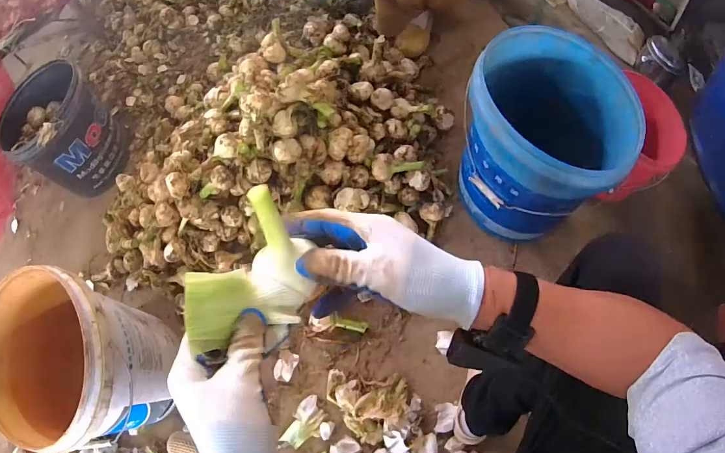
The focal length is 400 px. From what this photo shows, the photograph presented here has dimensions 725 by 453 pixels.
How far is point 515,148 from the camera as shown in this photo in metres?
0.571

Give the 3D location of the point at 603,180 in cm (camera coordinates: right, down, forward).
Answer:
(39.7, -8.0, 57.3)

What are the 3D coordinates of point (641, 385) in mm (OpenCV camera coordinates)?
(245, 130, 263)

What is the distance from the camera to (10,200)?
0.944 m

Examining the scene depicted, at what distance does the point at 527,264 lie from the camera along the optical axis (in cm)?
87.2

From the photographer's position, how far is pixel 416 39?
1.089 meters

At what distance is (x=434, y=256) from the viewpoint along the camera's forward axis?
12.29 inches

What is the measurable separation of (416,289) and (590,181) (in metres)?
0.441

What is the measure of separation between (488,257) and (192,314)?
721 mm

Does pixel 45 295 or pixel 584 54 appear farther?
pixel 584 54

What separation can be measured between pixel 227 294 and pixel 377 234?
0.126 m

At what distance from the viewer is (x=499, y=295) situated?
0.305 metres

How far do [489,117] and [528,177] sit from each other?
0.110 metres

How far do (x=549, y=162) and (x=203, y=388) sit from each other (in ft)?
1.798

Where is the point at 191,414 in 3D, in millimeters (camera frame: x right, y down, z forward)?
(-122, 137, 251)

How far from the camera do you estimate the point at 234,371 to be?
0.859 ft

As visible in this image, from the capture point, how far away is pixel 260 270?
1.084 ft

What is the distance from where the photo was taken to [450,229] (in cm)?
90.0

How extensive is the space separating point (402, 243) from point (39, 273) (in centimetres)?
60.1
